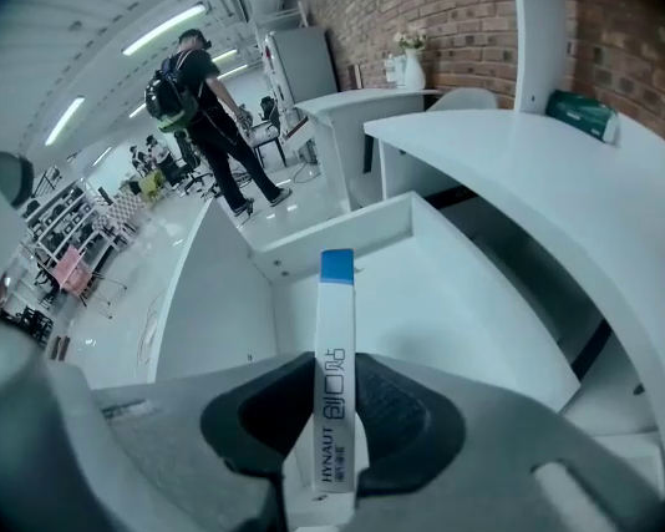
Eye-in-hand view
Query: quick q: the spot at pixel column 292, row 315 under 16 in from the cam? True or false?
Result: true
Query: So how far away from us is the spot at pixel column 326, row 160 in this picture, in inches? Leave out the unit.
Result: 60.7
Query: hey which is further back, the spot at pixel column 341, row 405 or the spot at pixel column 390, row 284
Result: spot at pixel column 390, row 284
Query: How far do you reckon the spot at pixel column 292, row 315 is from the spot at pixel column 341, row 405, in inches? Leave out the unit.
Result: 8.8
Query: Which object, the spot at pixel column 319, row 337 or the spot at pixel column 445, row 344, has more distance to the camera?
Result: spot at pixel column 445, row 344
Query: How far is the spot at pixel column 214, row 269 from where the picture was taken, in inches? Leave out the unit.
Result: 7.6
